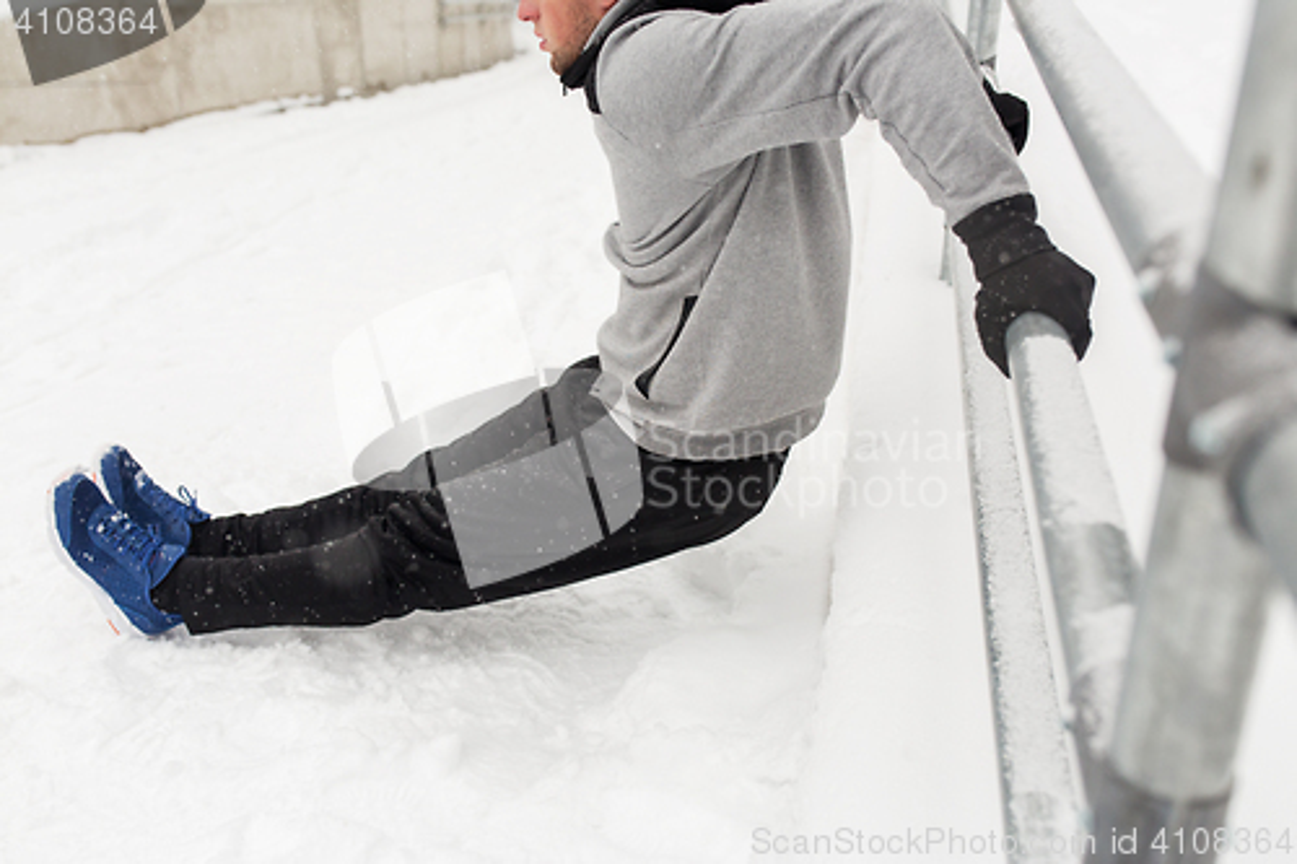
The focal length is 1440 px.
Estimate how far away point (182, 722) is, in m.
1.95
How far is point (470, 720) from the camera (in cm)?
198.5
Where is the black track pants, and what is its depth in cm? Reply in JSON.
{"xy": [465, 522], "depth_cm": 208.9}
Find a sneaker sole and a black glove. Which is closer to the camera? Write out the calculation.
Sneaker sole: pixel (81, 574), depth ≈ 209.1 cm
Black glove: pixel (1023, 276), depth ≈ 148.8 cm
Depths: 148.8 < 209.1
Closer: black glove
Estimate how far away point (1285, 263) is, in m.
0.98
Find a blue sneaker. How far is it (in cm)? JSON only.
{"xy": [115, 556], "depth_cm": 210.4}
